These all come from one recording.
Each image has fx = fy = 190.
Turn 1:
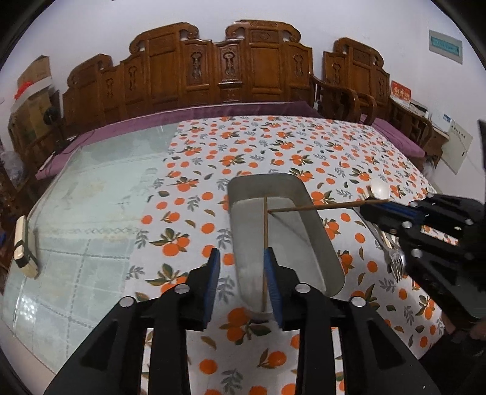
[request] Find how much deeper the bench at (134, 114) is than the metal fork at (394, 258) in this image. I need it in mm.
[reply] 852
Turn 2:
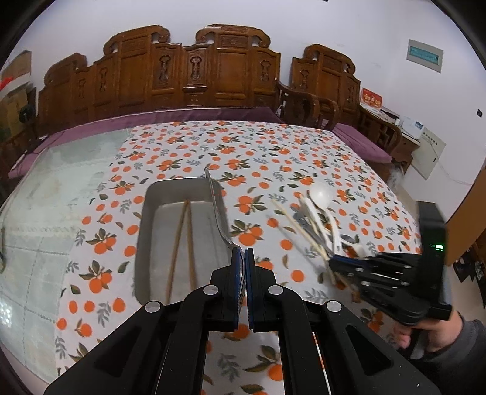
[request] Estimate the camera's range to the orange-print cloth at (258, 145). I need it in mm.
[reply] 528
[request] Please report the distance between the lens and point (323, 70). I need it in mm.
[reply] 1094
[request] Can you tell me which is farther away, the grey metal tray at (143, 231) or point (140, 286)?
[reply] grey metal tray at (143, 231)
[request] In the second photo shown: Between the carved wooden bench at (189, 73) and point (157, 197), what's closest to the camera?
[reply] point (157, 197)
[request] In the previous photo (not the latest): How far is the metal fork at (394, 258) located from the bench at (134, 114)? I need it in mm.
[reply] 1563
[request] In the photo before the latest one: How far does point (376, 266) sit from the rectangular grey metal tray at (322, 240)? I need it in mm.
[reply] 120
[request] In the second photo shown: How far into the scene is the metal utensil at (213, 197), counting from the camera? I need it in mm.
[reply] 321
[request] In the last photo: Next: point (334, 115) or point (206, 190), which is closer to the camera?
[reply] point (206, 190)
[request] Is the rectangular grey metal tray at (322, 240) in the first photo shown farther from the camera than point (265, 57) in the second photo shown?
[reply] no
